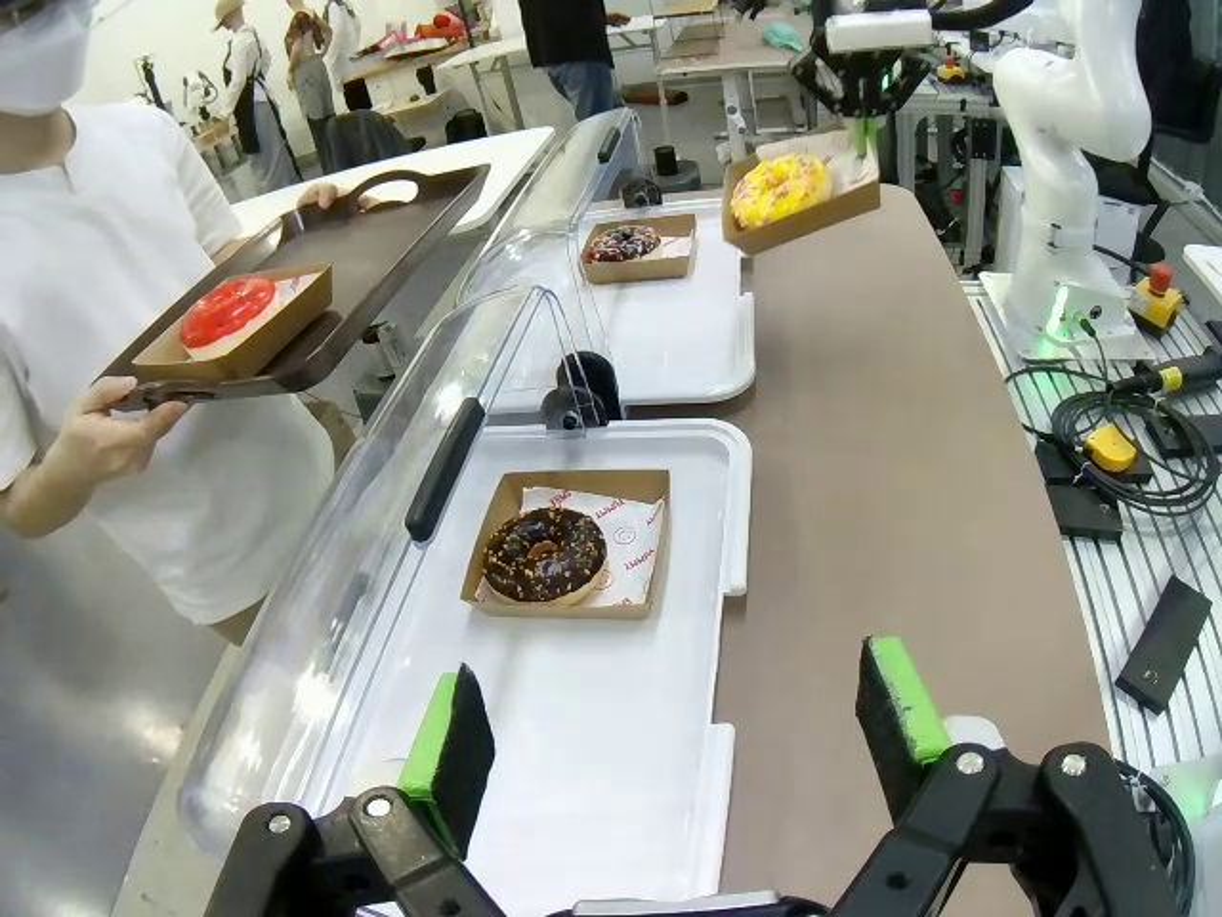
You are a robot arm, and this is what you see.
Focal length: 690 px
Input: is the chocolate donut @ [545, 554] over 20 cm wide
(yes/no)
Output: No.
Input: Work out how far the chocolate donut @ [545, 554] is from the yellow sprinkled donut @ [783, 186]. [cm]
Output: 36.6 cm.
